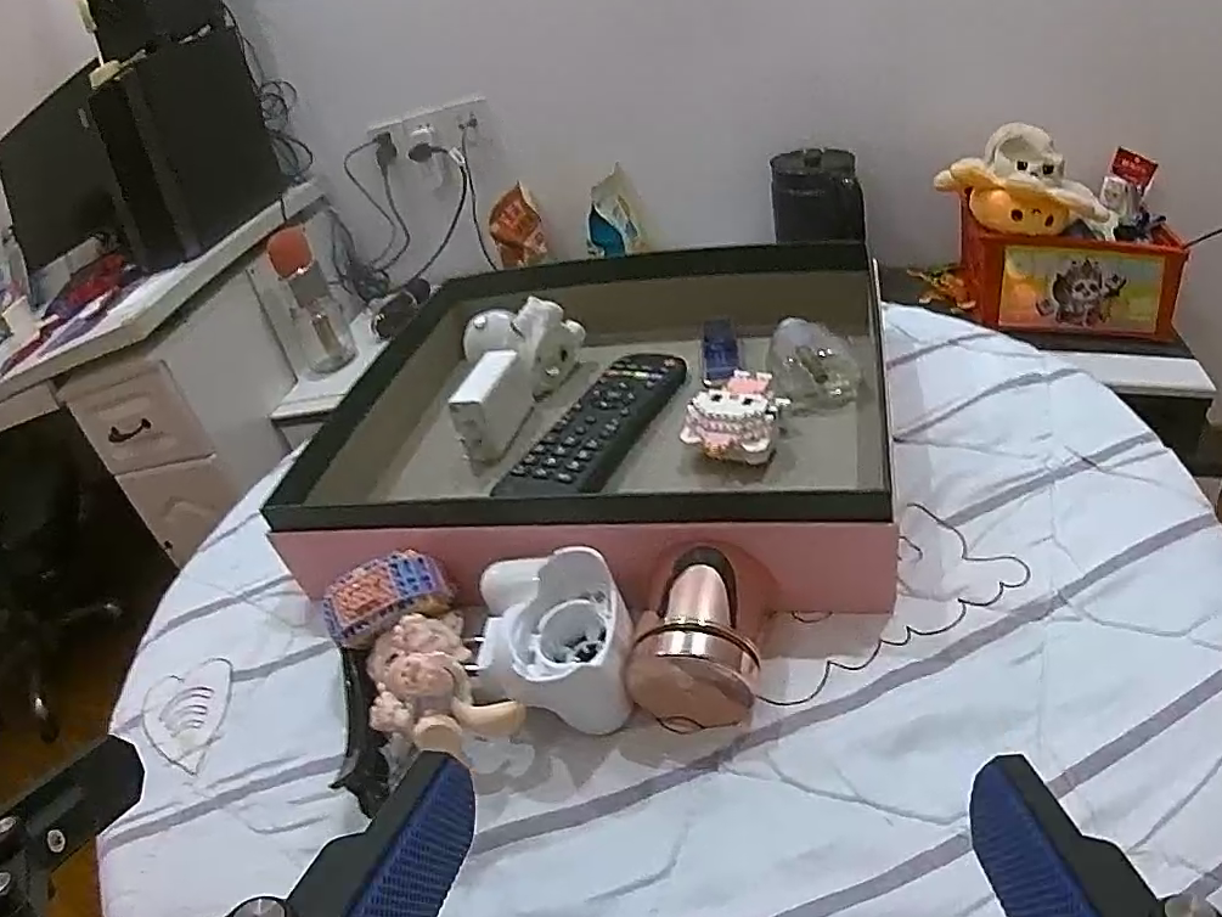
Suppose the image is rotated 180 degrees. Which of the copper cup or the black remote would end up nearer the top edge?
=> The copper cup
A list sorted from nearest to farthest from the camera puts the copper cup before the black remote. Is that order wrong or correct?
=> Correct
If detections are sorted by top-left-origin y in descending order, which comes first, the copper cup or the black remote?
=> The copper cup
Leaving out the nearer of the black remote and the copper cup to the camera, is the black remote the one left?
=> Yes
